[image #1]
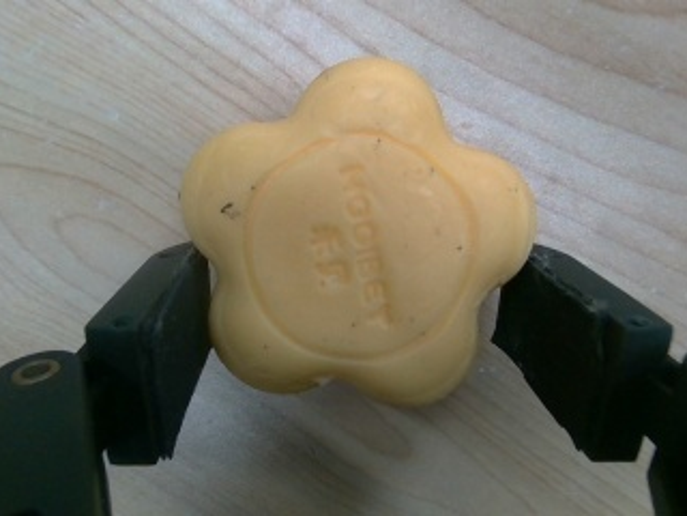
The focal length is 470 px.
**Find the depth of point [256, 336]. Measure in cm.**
Approx. 7.1 cm

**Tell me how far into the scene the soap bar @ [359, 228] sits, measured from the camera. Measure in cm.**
Approx. 6.8 cm

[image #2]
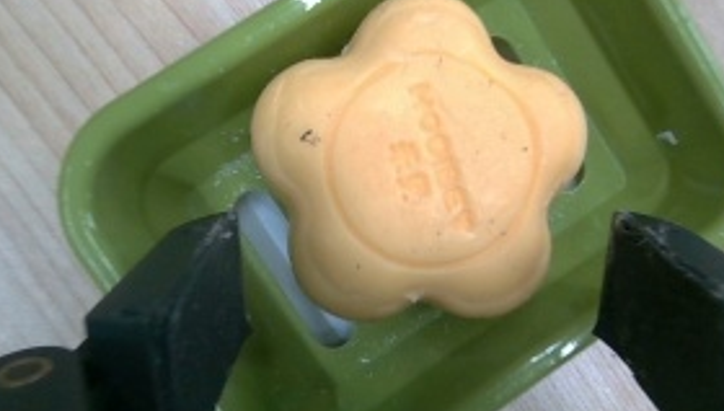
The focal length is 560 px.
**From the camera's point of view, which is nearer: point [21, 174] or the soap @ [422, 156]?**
The soap @ [422, 156]

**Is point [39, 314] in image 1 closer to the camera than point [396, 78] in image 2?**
Nope

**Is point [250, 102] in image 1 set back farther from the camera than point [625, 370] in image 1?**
Yep

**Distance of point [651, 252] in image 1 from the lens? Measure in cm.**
Approx. 11.4 cm

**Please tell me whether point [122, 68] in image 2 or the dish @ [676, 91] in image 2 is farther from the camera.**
Point [122, 68] in image 2

